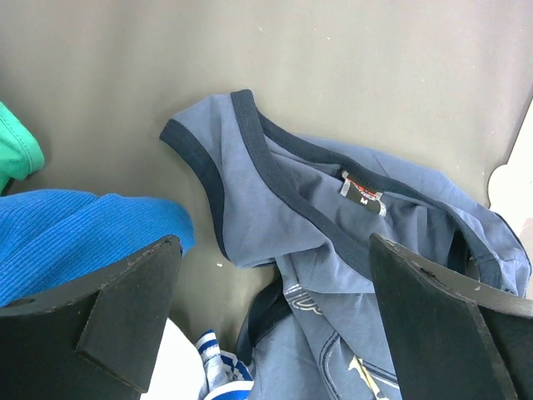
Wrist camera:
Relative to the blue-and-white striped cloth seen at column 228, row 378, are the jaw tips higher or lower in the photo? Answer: Higher.
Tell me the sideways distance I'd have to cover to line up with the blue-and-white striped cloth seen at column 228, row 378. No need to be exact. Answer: Left: 3 cm.
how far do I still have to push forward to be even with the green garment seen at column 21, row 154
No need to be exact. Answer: 6 cm.
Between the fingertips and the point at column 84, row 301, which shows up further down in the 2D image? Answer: The point at column 84, row 301.
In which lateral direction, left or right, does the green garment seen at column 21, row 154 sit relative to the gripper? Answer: Left.
